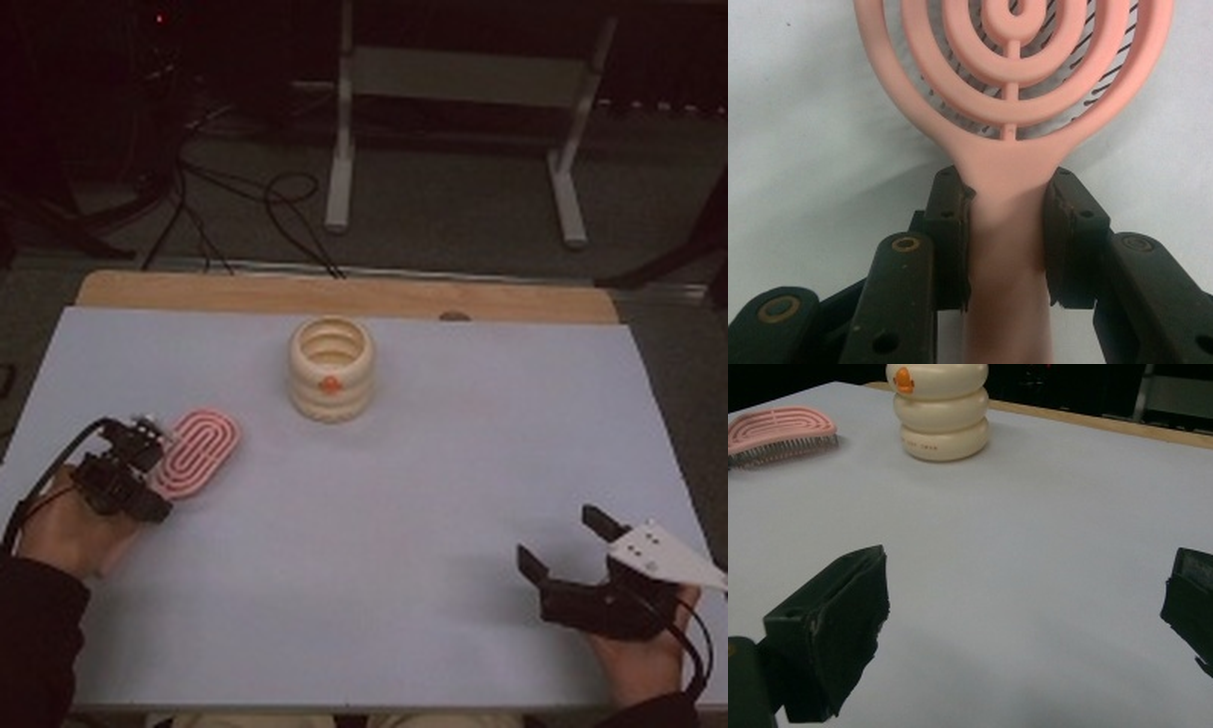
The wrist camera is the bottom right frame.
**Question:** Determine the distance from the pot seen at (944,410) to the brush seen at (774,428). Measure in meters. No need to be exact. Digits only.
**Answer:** 0.20

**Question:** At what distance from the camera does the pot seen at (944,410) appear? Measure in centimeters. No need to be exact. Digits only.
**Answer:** 32

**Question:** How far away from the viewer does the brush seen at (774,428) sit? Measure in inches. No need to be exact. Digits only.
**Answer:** 15

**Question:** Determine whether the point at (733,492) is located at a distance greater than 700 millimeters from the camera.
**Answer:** Nope

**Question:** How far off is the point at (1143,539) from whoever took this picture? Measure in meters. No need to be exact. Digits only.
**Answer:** 0.24

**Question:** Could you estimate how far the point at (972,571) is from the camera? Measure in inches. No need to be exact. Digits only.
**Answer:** 9

